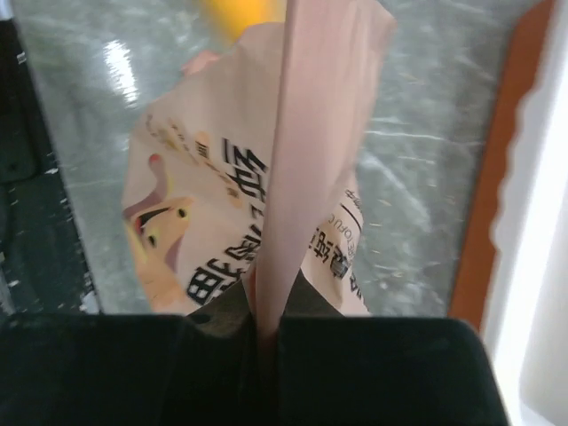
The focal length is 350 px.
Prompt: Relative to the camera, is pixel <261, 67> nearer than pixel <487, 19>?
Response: Yes.

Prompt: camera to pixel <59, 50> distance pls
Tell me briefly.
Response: Maybe 10.6 in.

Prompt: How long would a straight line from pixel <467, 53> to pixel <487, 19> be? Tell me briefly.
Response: 1.5 in

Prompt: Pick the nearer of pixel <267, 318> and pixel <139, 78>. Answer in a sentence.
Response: That would be pixel <267, 318>.

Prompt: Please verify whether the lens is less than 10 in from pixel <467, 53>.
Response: No.

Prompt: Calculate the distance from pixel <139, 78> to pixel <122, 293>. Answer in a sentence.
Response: They're about 7.2 in apart.

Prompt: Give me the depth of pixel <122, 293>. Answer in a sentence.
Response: Pixel <122, 293> sits about 11.9 in away.

